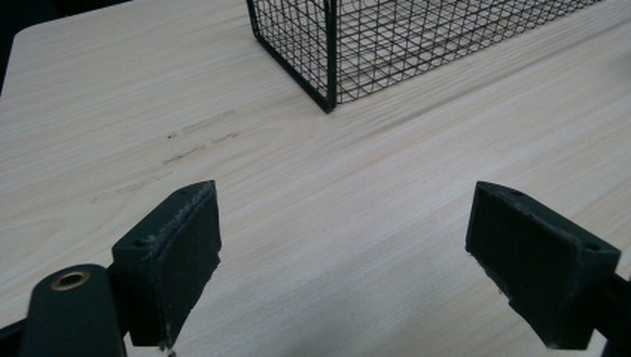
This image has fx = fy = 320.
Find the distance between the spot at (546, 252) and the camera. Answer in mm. 72 mm or so.
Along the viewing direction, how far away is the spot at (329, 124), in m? 0.231 m from the camera.
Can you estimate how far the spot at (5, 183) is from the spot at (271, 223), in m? About 0.195 m apart.
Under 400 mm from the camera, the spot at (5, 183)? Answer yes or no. Yes
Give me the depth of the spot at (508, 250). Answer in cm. Depth: 8.4 cm.
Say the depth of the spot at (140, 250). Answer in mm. Depth: 65 mm.
